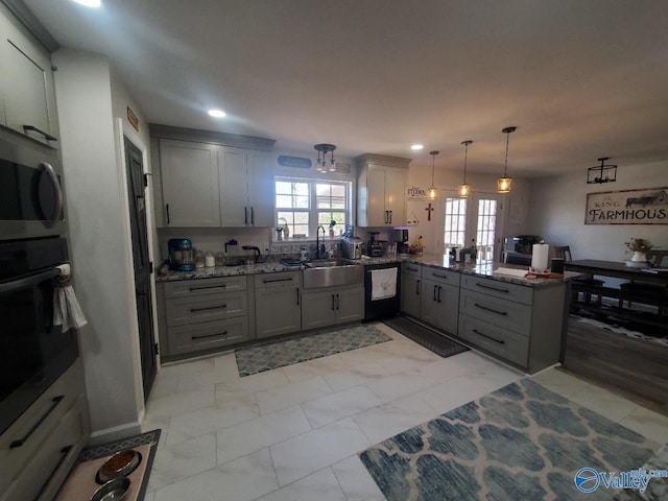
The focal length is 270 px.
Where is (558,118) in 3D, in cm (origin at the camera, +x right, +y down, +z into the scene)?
(214, -125, 256)

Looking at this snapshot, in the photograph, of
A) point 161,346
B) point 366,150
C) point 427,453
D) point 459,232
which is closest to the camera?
point 427,453

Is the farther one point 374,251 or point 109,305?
point 374,251

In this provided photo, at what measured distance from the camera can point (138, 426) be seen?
1812 millimetres

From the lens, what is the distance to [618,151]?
12.7 ft

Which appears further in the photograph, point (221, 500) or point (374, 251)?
point (374, 251)

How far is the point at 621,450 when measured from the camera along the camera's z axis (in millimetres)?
1656

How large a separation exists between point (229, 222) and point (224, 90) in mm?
1451

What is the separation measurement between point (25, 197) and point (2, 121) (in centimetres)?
32

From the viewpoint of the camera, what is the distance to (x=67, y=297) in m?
1.40

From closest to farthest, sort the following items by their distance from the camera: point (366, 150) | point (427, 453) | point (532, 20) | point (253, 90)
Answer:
point (532, 20)
point (427, 453)
point (253, 90)
point (366, 150)

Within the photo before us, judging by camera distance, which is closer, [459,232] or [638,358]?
[638,358]

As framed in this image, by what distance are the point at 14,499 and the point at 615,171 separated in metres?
7.72

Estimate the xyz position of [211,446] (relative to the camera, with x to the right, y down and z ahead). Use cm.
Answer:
(-78, 124, 171)

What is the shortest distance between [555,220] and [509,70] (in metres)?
5.44

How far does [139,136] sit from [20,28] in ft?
3.30

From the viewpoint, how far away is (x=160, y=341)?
2609 millimetres

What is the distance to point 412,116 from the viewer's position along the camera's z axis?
253 cm

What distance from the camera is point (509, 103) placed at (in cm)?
224

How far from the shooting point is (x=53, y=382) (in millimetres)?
1364

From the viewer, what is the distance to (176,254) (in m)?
2.96

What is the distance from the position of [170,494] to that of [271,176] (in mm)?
2892

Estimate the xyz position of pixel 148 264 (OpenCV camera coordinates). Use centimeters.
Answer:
(-160, 12, 233)
